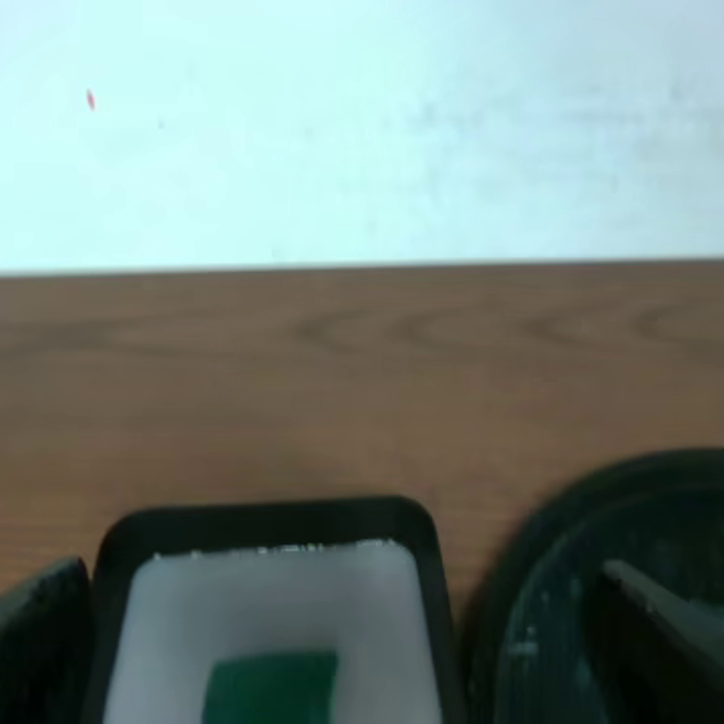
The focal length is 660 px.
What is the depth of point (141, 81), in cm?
51.5
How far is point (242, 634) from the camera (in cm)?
36.0
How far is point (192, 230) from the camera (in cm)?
60.4
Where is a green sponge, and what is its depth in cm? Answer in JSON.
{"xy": [270, 690], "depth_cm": 31.1}
